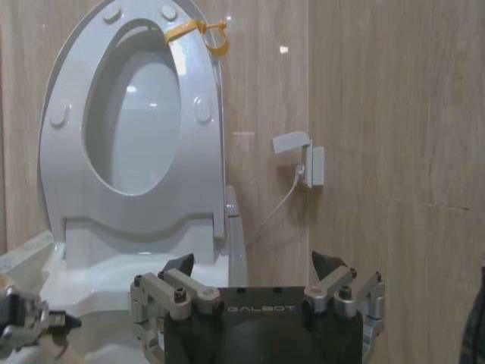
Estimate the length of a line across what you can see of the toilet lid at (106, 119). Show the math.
Physical span ≈ 36.0 cm
Endpoints: (42, 121), (221, 117)
Span in pixels = √((221 − 42)² + (121 − 117)²) = 179 px
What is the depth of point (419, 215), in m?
0.350
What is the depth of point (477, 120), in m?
0.267
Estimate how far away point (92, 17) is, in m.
0.569
